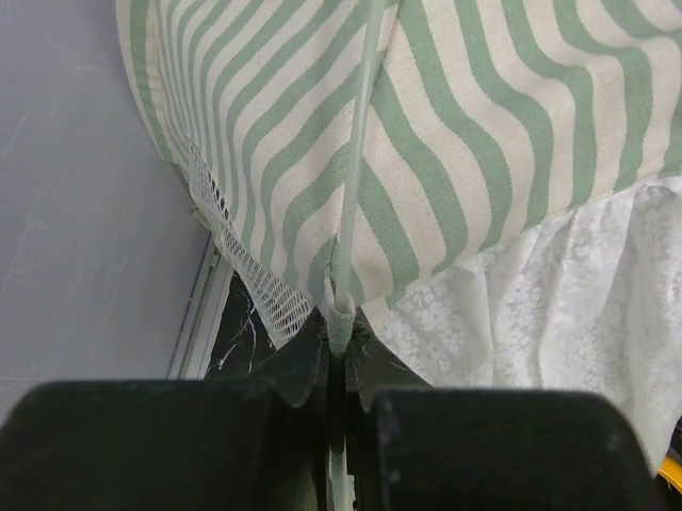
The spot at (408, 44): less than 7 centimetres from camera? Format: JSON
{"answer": false}
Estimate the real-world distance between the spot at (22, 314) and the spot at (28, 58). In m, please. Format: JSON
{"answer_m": 0.131}
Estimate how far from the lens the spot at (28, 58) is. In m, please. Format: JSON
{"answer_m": 0.197}
